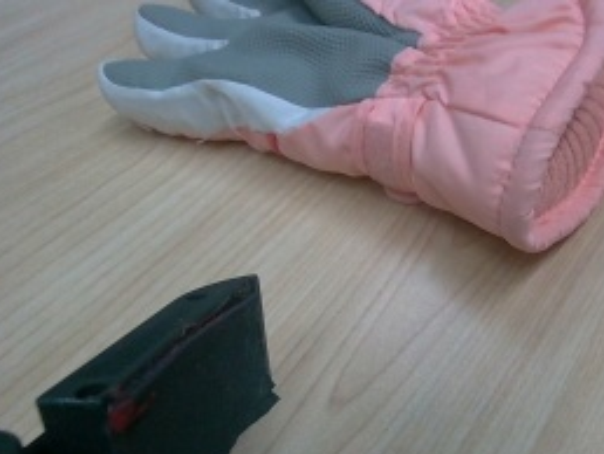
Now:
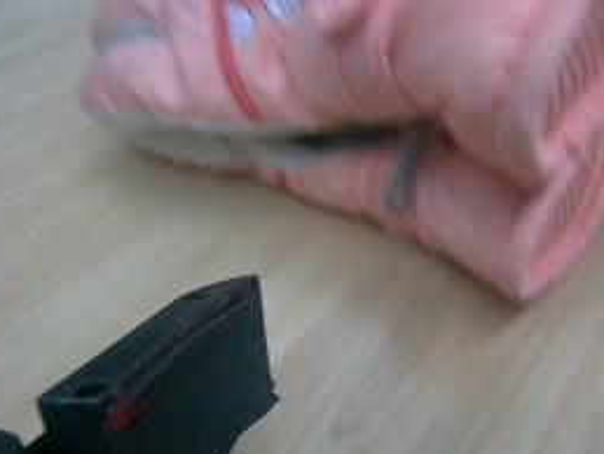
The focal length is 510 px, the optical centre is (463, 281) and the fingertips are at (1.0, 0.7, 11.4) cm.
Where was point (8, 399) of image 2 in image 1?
out of view
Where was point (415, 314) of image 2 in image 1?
[418, 276]
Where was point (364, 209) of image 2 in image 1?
[362, 171]
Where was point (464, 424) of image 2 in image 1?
[472, 391]
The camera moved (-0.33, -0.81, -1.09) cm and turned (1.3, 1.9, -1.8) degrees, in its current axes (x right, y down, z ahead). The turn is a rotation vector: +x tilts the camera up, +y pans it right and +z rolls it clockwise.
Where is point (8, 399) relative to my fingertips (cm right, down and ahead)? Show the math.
In image 1: out of view, so can't triangulate
Depth by eye ≈ 14.2 cm
Right of the camera = (x - centre x) · depth / focal length = (8 - 463) · 14.2 / 510 = -12.7 cm
Down from the camera = (y - centre y) · depth / focal length = (399 - 281) · 14.2 / 510 = 3.3 cm
From the fingertips = (right, down, depth) - fingertips = (-12.7, 3.3, 14.2) - (1.0, 0.7, 11.4) = (-13.7, 2.6, 2.8) cm
If I closed now, would that point be between the fingertips? no
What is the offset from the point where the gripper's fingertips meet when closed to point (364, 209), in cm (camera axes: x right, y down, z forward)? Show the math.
In image 1: (362, 171)
Lens distortion: small
Corrected for the turn = (362, 171) rotated by (-1.3, -1.9, 1.8) degrees = (348, 179)
Disparity in y = 179 - 209 = -30 px
Pixels from centre = 179 - 281 = -102 px
Depth = (focal length · move down - pixels from centre · move ahead) / disparity = (510 · (-0.81) - (-102) · (-1.09)) / (-30) = (-413.1 - 111.18) / (-30) = -524.28 / (-30) = 17.5 cm
Right of the camera = (x - centre x) · depth / focal length = (364 - 463) · 17.5 / 510 = -3.4 cm
Down from the camera = (y - centre y) · depth / focal length = (209 - 281) · 17.5 / 510 = -2.5 cm
From the fingertips = (right, down, depth) - fingertips = (-3.4, -2.5, 17.5) - (1.0, 0.7, 11.4) = (-4.4, -3.2, 6.1) cm
If I closed now, would that point be between the fingertips? no
